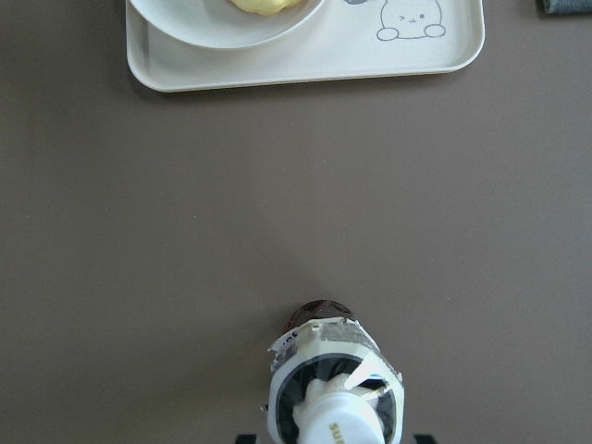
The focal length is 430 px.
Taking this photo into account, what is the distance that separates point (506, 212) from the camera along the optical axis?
0.36 m

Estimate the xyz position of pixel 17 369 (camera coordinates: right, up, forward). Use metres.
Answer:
(-0.239, -0.127, 0.364)

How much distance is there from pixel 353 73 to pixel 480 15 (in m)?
0.12

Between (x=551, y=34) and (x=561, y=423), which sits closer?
(x=561, y=423)

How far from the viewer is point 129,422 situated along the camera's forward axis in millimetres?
358

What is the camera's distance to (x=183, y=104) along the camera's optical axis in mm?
378

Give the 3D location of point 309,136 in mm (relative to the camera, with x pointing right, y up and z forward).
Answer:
(11, 73, 372)

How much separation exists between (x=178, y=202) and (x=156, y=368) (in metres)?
0.14

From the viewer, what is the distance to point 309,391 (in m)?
0.18

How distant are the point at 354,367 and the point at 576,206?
0.29 metres

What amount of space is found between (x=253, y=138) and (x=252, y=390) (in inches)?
8.46

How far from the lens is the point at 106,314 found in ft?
1.20

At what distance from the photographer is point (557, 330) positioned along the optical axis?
1.164 ft

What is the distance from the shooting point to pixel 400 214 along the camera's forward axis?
1.199 ft

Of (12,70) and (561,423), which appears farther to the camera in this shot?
(12,70)

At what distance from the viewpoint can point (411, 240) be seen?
363mm

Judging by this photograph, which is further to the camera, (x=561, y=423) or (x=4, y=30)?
(x=4, y=30)

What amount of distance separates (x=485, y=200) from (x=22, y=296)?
1.332ft

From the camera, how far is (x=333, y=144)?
1.218 ft

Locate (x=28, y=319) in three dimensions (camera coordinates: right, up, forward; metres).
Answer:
(-0.231, -0.085, 0.367)

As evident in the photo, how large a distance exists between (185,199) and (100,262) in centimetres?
9.1
